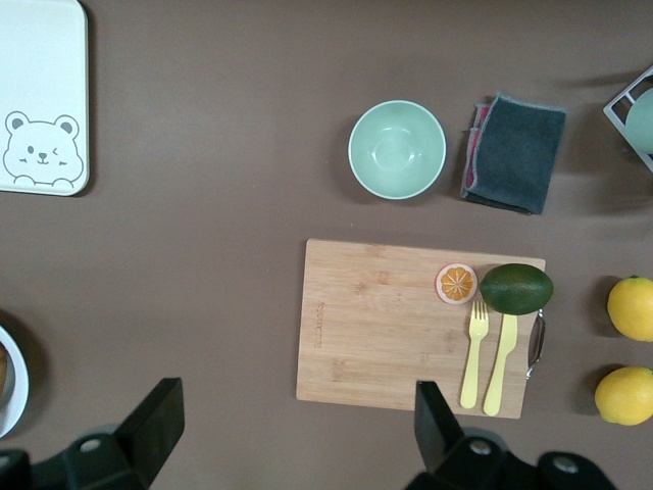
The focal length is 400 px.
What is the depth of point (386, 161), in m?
0.532
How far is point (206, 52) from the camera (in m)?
0.538
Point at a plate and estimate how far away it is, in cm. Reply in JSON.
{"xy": [16, 385], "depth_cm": 57.9}
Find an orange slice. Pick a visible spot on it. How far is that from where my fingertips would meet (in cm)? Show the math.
Where the fingertips would meet: pixel (303, 390), depth ≈ 16.4 cm
Orange slice: pixel (456, 281), depth ≈ 54.5 cm
Ahead = object depth - fingertip depth = 54.5 - 16.4 = 38.1 cm
Right of the fingertips ≈ 18.7 cm
Down from the fingertips ≈ -1.2 cm
Straight-line distance = sqrt(ahead^2 + right^2 + down^2) = sqrt(38.1^2 + 18.7^2 + (-1.2)^2) = 42.5 cm
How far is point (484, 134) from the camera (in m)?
0.515
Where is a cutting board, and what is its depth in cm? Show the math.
Position in the image: (378, 331)
Opposite edges: (412, 408), (425, 249)
Span in pixels = sqrt((425 - 412)^2 + (408 - 249)^2) = 160 px
Actual span ≈ 23.5 cm
Depth = focal length * actual span / span in pixels = 400 * 23.5 / 160 = 58.8 cm
